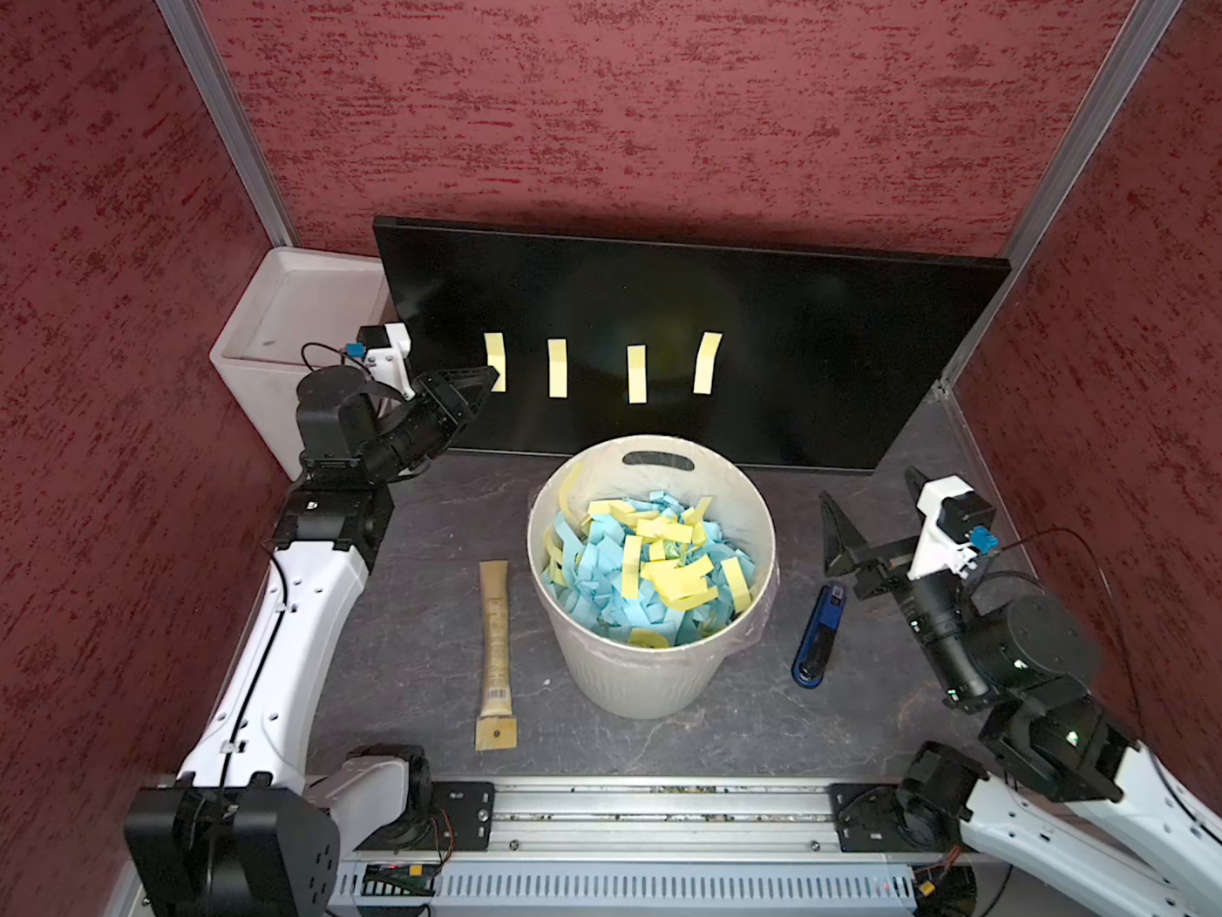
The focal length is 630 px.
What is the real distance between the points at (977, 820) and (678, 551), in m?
0.392
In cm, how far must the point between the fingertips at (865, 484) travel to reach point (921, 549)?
11.1
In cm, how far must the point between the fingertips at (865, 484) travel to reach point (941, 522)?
12.1
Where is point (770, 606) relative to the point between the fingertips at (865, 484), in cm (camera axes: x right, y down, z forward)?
-8.9, 12.7, 2.0
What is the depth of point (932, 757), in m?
0.684
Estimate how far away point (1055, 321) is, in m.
0.982
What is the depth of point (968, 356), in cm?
121.3
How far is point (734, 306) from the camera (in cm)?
91.1
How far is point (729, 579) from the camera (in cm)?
72.3
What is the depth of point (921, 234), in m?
1.037
